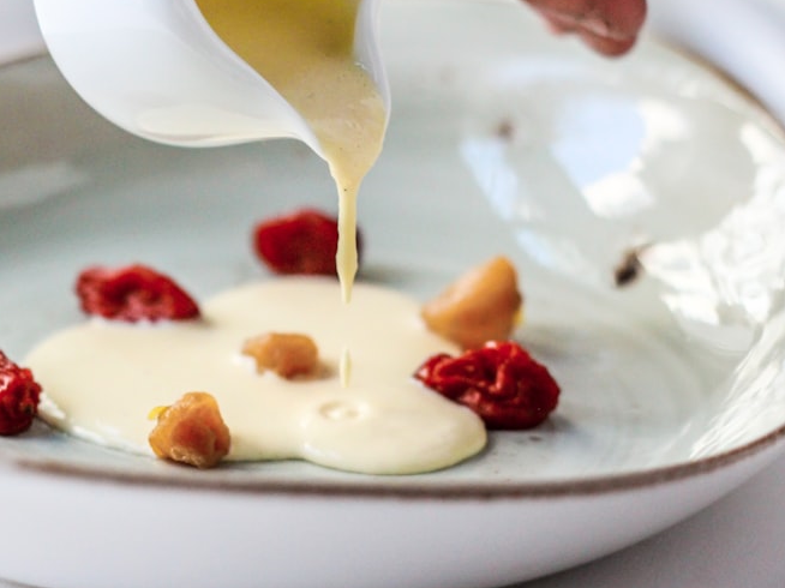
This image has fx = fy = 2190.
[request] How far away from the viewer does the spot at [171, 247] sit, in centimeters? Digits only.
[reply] 43.4
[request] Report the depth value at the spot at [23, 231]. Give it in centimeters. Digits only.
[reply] 43.0
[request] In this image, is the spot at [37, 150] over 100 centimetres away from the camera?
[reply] Nope.
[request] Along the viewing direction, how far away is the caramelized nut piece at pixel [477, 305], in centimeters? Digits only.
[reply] 39.9
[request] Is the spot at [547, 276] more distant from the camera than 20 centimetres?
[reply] Yep.
